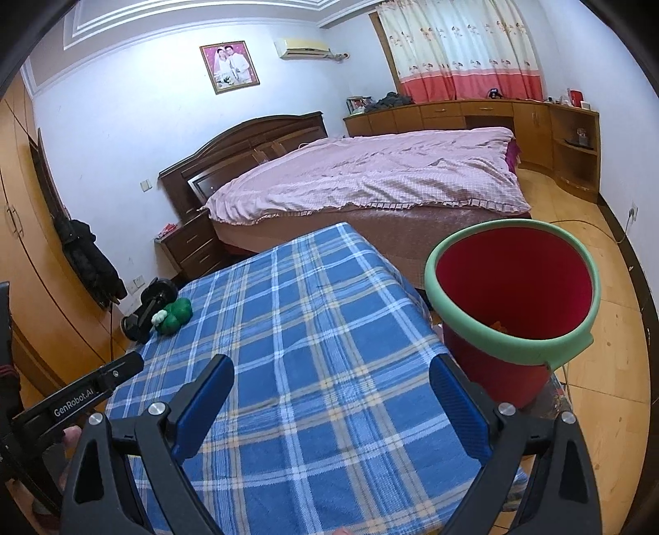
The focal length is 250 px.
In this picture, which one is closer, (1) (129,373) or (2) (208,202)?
(1) (129,373)

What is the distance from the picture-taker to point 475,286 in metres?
0.38

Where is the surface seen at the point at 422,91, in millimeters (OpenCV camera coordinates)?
(1132, -2388, 2270)

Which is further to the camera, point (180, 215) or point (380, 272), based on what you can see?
point (180, 215)

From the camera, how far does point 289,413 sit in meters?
0.23

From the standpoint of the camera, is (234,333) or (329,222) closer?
(234,333)

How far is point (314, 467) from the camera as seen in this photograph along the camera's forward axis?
177 millimetres

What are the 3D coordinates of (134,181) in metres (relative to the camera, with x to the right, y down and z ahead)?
(-1.598, -0.854, 1.466)

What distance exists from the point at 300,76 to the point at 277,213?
2.56m

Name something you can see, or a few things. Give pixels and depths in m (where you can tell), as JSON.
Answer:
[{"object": "pink cover", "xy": [370, 177], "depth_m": 0.971}, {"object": "cable", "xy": [609, 234]}, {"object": "blue plaid cloth", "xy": [321, 308], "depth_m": 0.343}, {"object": "black clamp-like holder", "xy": [148, 304]}]

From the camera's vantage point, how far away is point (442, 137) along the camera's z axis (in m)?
1.41

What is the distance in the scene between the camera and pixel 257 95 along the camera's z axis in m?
2.06

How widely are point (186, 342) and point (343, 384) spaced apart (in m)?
0.30

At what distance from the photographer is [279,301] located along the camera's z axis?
390mm

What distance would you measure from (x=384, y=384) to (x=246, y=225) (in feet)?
4.60

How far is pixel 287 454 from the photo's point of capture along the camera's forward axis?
19.2 centimetres

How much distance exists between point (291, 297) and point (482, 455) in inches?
13.80

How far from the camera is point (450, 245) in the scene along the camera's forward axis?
1.097ft
